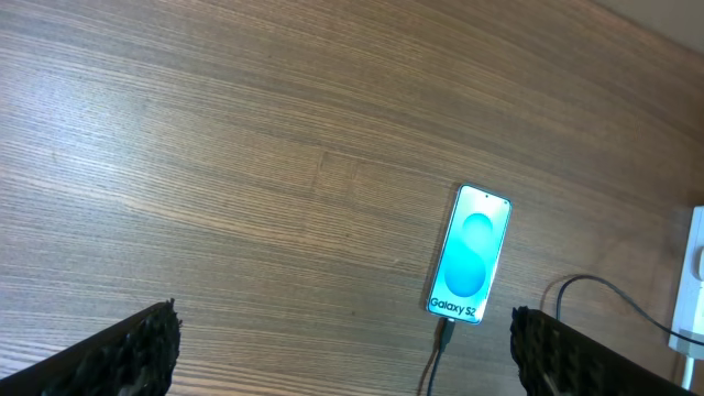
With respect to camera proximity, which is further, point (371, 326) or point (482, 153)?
point (482, 153)

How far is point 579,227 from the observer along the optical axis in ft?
1.463

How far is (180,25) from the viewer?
327 mm

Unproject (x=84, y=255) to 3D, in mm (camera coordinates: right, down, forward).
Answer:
(-231, 49, 303)

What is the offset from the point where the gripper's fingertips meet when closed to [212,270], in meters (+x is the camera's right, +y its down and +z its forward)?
(-0.129, 0.032, 0.235)

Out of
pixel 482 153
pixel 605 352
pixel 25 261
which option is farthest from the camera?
pixel 482 153

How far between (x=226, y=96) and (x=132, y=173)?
0.108 m

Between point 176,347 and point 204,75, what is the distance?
0.297m

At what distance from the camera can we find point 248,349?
0.338 metres

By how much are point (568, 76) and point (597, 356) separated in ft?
1.561

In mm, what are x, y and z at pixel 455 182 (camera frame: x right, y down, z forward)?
(115, -19, 400)

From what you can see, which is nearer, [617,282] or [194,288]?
[194,288]

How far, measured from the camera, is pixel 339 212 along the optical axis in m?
0.364

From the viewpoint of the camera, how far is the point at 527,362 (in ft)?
0.302

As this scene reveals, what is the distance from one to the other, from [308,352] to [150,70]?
11.98 inches

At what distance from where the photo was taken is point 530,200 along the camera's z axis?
427 mm

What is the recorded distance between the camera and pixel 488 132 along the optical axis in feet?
1.354

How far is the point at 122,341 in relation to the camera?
73 mm

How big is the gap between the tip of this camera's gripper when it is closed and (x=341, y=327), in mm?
285

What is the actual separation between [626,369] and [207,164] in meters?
0.331

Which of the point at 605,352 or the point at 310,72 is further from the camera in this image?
the point at 310,72

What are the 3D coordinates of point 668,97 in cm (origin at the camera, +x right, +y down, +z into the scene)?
(43.9, -14.2, 49.1)

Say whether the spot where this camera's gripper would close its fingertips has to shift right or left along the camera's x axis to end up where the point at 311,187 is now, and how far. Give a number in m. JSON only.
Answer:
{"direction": "left", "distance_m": 0.040}

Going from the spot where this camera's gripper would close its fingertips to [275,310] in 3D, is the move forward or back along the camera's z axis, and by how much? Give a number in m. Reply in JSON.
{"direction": "forward", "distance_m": 0.250}

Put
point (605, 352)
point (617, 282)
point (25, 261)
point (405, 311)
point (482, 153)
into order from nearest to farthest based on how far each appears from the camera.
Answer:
point (605, 352) < point (25, 261) < point (405, 311) < point (482, 153) < point (617, 282)

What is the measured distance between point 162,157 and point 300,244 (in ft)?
0.492

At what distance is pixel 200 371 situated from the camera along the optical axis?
1.072 ft
